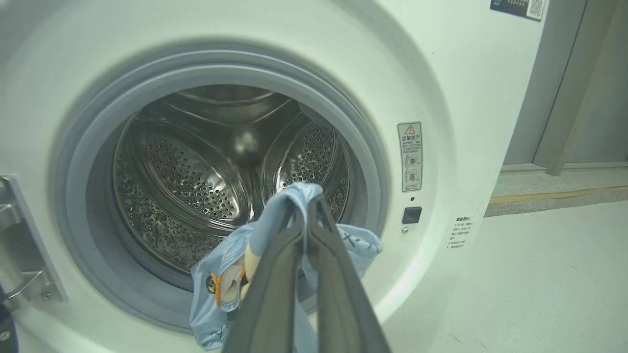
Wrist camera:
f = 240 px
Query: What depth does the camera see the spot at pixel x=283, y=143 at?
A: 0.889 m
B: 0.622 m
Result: B: 0.622 m
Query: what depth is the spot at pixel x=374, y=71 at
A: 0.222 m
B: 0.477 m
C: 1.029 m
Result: A: 0.222 m
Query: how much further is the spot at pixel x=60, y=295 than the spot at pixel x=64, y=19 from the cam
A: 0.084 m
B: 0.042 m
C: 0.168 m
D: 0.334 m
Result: A: 0.084 m
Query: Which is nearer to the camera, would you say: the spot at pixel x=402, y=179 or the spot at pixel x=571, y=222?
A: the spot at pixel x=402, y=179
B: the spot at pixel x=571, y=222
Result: A: the spot at pixel x=402, y=179
